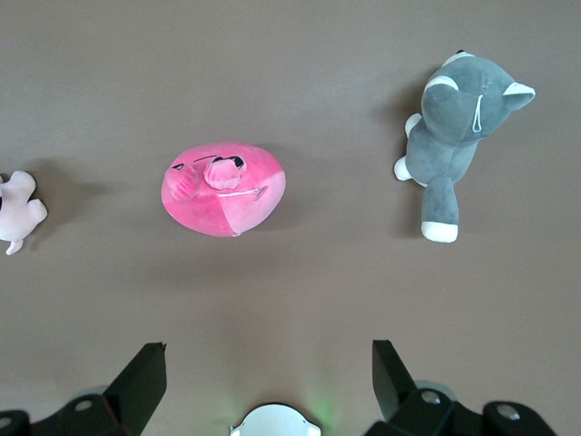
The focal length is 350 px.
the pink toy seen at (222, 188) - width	178 mm
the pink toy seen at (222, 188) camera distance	447 mm
